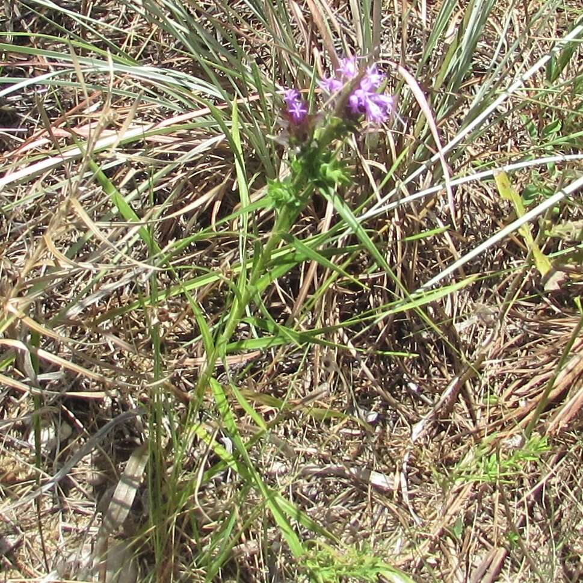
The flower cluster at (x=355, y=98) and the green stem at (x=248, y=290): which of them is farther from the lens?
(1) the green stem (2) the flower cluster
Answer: (1) the green stem
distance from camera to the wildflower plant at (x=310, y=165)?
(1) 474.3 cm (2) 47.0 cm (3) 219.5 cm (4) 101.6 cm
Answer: (2) 47.0 cm
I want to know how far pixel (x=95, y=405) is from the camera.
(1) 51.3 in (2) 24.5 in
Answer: (2) 24.5 in
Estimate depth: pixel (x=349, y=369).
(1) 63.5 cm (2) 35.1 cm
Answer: (1) 63.5 cm
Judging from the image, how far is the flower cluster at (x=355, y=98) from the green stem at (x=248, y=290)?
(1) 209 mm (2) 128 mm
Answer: (2) 128 mm
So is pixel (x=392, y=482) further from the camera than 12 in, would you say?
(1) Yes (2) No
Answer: (1) Yes
